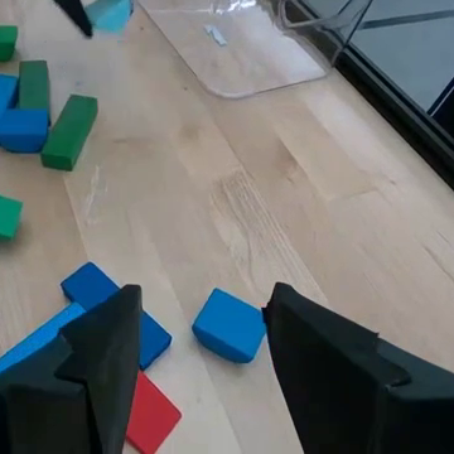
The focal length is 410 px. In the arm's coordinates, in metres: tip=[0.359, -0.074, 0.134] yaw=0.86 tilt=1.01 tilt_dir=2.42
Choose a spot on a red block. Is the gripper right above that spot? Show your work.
Red block: pixel (149, 414)
Where the gripper would land: (184, 422)
Gap right in the picture ~ -0.020 m
Gap up in the picture ~ 0.001 m
Picture right, in the arm's axes = (cos(yaw), sin(yaw)) = (cos(0.86), sin(0.86)) = (0.652, 0.758)
Picture up, in the arm's axes = (-sin(yaw), cos(yaw)) = (-0.758, 0.652)
Move = gap right * picture right + gap up * picture up = -0.020 * (0.652, 0.758) + 0.001 * (-0.758, 0.652) = (-0.014, -0.015) m
New position = tip + move = (0.359, -0.074) + (-0.014, -0.015) = (0.345, -0.089) m
Length of the move = sqrt((-0.014)**2 + (-0.015)**2) = 0.021 m
Lined up (within 0.02 m)? 0.021 >= 0.02, so no
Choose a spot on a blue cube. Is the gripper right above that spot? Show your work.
Blue cube: pixel (230, 323)
Where the gripper would land: (184, 422)
Gap right in the picture ~ 0.026 m
Gap up in the picture ~ 0.048 m
Picture right, in the arm's axes = (cos(yaw), sin(yaw)) = (cos(0.86), sin(0.86)) = (0.652, 0.758)
Picture up, in the arm's axes = (-sin(yaw), cos(yaw)) = (-0.758, 0.652)
Move = gap right * picture right + gap up * picture up = 0.026 * (0.652, 0.758) + 0.048 * (-0.758, 0.652) = (-0.019, 0.051) m
New position = tip + move = (0.359, -0.074) + (-0.019, 0.051) = (0.340, -0.023) m
Length of the move = sqrt((-0.019)**2 + 0.051**2) = 0.054 m
Lined up (within 0.02 m)? 0.054 >= 0.02, so no
